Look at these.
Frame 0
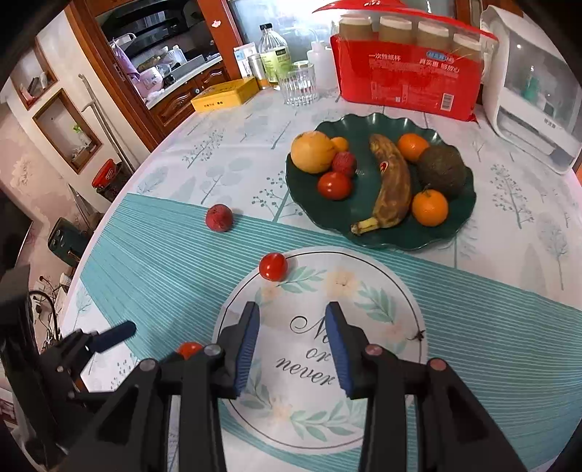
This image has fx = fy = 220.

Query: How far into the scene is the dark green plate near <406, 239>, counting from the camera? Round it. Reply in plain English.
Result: That's 19 cm.
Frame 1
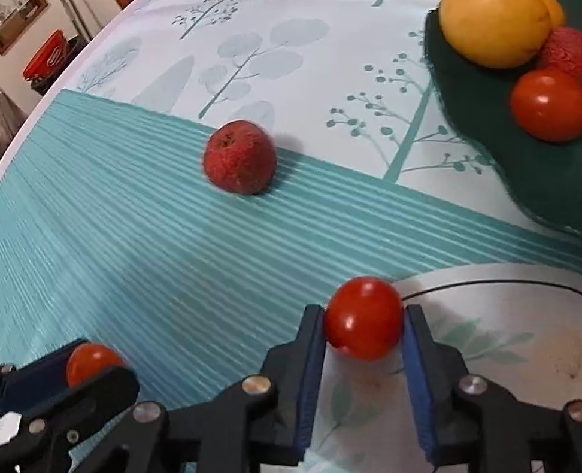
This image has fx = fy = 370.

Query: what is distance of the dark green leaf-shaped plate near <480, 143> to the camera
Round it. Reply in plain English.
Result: Its depth is about 11 cm.
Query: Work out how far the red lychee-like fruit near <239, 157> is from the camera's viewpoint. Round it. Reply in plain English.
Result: 15 cm, roughly.
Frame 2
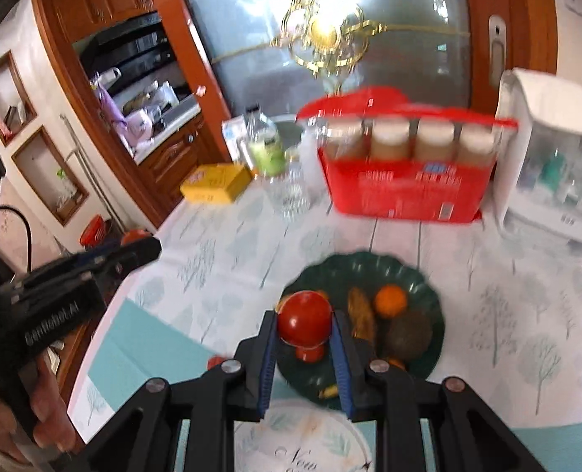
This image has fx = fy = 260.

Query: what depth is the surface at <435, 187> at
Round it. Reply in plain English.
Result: Estimated at 34 cm.
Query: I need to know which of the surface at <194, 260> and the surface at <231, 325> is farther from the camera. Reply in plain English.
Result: The more distant is the surface at <194, 260>.
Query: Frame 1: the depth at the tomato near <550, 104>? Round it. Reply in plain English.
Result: 11 cm, roughly.
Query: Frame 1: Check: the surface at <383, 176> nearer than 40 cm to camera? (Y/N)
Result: Y
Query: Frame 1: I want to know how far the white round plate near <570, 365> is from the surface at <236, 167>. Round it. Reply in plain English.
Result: Estimated: 15 cm.
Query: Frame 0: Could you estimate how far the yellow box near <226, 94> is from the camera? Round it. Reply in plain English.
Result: Approximately 45 cm.
